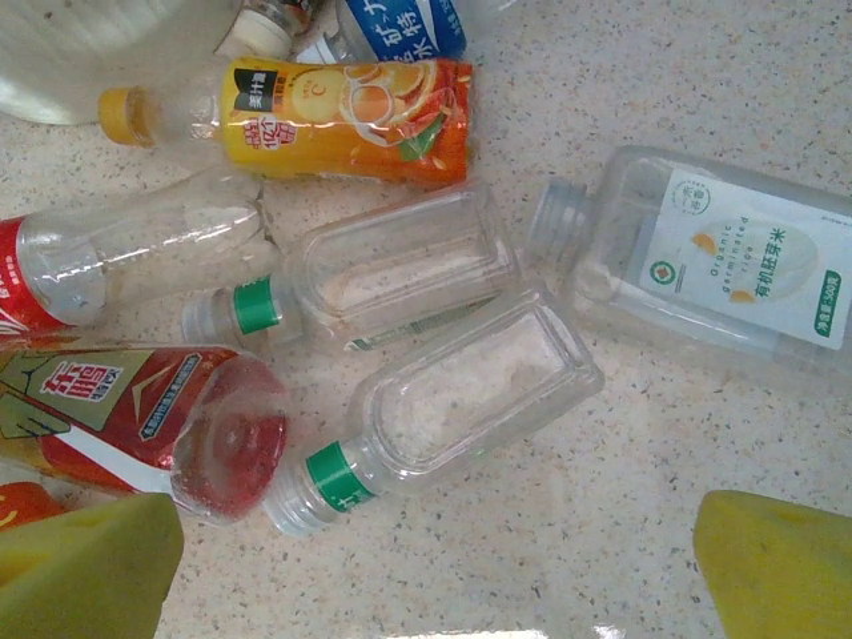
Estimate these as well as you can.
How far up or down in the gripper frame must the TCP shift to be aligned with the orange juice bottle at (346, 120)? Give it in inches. 2.0 inches up.
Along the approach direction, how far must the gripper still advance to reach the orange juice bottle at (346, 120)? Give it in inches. 7.8 inches.
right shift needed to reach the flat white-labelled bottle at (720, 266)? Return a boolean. True
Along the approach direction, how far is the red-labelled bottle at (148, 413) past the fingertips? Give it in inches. 3.6 inches.
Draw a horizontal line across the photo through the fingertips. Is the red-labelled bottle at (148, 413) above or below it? Above.
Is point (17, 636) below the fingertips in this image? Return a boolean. True.
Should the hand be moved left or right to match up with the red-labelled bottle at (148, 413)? Left.
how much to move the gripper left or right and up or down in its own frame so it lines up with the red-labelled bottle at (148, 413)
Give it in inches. 4.2 inches left, 1.7 inches down.
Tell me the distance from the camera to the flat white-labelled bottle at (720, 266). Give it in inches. 9.0 inches.
